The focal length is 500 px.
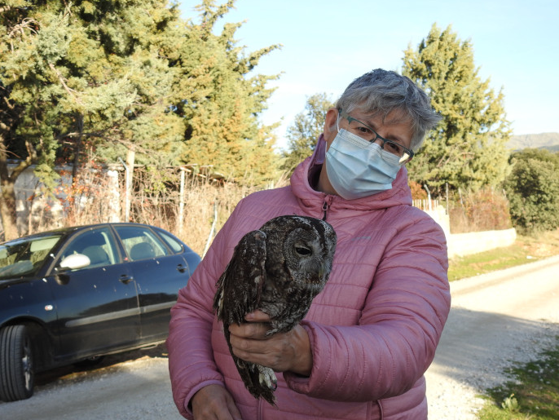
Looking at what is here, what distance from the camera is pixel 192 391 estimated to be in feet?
6.69

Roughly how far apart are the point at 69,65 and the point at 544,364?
1213 centimetres

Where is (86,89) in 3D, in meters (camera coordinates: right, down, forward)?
(-4.86, -3.04, 12.59)

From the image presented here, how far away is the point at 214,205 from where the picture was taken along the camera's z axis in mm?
15548

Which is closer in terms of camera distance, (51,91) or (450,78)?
(51,91)

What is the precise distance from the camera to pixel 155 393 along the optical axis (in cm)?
630

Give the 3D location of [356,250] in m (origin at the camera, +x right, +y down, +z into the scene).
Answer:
(0.31, 0.16, 2.01)

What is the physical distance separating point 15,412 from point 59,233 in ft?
8.29

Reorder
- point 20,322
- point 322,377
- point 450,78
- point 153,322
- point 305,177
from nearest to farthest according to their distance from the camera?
point 322,377
point 305,177
point 20,322
point 153,322
point 450,78

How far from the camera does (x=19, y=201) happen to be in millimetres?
14912

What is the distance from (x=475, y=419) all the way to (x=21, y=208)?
545 inches

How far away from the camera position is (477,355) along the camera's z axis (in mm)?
8042

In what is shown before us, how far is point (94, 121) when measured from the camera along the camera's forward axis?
1382 centimetres

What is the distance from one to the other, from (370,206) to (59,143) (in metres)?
13.9

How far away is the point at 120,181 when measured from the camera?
55.9 ft

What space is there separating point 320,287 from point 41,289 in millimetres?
5667

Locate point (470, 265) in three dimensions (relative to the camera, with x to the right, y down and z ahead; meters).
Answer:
(8.05, 2.34, 21.07)

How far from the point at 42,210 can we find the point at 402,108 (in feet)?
46.5

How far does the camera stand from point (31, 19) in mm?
11372

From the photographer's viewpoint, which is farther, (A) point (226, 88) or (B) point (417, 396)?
(A) point (226, 88)

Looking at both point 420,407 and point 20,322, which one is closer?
point 420,407

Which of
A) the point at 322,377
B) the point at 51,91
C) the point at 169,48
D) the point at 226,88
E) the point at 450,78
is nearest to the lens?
the point at 322,377

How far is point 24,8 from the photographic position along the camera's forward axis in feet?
39.2
